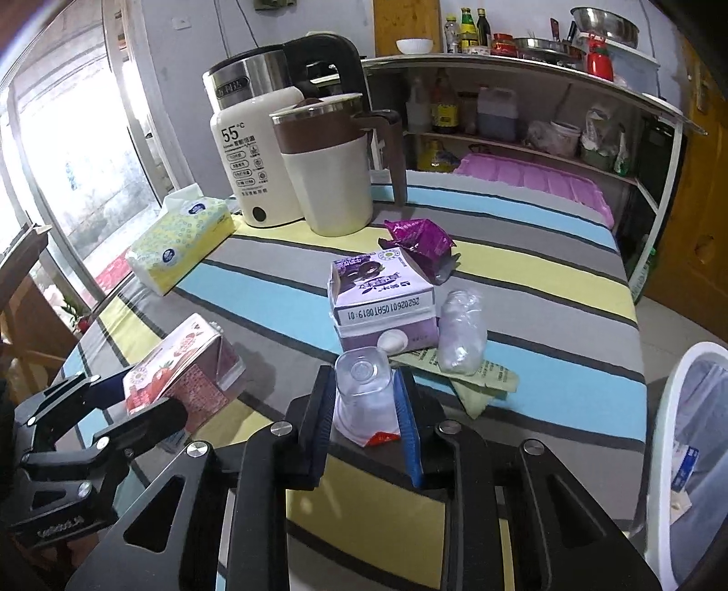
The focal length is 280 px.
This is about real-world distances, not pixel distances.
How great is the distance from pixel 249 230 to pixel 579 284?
1.201 feet

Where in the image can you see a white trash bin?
[683,454]

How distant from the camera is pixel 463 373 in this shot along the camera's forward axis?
129mm

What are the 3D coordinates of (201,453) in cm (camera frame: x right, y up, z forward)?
(-4.6, -4.2, 6.2)

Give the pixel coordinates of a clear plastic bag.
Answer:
[460,331]

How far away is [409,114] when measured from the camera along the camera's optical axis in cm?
93.1

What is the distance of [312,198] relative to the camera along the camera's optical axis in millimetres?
250

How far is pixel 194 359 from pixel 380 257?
12.6cm

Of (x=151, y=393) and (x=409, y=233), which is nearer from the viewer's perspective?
(x=151, y=393)

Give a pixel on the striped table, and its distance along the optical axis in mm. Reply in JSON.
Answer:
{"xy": [546, 291], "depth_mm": 185}

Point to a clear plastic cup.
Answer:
[364, 400]

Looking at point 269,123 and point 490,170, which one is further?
point 490,170

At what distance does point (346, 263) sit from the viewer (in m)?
0.181

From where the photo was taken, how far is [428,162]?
3.577ft

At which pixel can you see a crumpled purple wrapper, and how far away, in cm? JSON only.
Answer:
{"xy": [419, 239], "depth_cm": 19.6}

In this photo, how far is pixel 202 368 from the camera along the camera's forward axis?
120mm

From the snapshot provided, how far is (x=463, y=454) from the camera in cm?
6.5

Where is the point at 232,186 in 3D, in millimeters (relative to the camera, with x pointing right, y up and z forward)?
(-164, 152, 304)

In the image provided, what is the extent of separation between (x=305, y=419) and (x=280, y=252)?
0.741 ft

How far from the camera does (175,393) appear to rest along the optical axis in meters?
0.109

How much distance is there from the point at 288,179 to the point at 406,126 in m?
0.976

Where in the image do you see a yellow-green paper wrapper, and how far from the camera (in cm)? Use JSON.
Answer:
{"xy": [482, 382], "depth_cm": 12.7}

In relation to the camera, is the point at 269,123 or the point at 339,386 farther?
the point at 269,123
